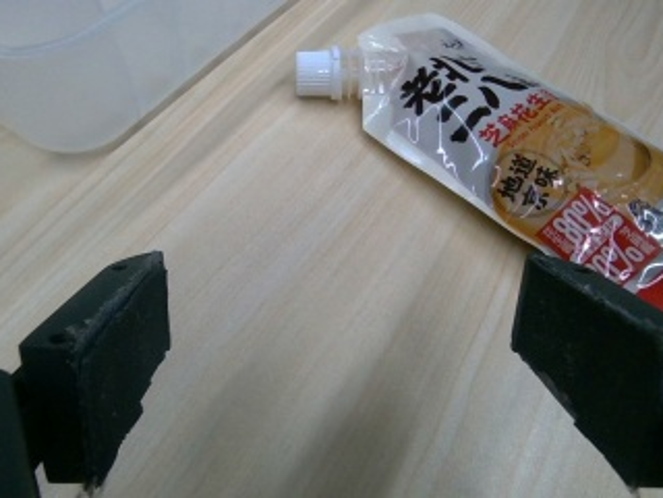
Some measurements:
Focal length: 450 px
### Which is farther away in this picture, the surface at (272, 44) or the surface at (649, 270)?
The surface at (272, 44)

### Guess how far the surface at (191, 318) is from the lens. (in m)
Roughly 0.135 m

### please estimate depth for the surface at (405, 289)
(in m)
Roughly 0.149 m

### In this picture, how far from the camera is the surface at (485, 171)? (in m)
Roughly 0.160 m

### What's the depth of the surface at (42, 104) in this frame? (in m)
Roughly 0.129 m

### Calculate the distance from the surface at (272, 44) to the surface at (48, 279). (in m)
Roughly 0.140 m

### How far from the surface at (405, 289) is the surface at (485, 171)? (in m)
Roughly 0.051 m

